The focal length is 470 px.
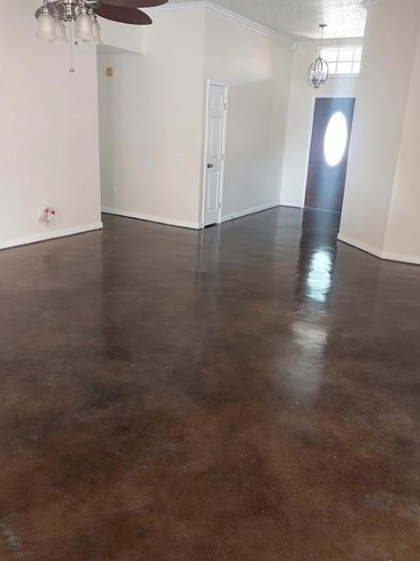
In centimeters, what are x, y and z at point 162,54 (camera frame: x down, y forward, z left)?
(-318, 650, 67)

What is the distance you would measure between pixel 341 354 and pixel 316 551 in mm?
1721

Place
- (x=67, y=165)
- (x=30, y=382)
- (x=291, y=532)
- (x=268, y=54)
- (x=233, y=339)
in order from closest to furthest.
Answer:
(x=291, y=532)
(x=30, y=382)
(x=233, y=339)
(x=67, y=165)
(x=268, y=54)

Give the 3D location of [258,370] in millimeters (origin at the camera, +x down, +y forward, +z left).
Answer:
(583, 3059, -310)

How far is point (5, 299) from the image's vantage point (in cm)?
398

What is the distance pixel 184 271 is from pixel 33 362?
2.22 metres

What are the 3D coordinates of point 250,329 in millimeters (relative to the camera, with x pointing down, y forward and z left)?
(377, 3669, -312)

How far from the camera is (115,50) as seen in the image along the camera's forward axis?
6565 mm

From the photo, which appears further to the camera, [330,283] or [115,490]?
[330,283]

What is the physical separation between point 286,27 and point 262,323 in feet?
18.6

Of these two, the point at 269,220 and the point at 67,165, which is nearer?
the point at 67,165

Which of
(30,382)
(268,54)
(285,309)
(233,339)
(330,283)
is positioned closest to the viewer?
(30,382)

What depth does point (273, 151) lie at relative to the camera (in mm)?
8810

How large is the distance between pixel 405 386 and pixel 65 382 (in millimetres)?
2097

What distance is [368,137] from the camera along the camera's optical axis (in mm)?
6080

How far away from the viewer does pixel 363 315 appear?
4.09 m

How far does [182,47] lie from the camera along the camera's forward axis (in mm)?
6311

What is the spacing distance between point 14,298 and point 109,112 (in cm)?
424

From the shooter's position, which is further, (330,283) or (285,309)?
(330,283)

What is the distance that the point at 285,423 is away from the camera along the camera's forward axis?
2.54 meters

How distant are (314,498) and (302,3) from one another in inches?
232

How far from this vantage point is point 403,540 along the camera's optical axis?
1.88 meters

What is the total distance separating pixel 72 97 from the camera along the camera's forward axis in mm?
5746
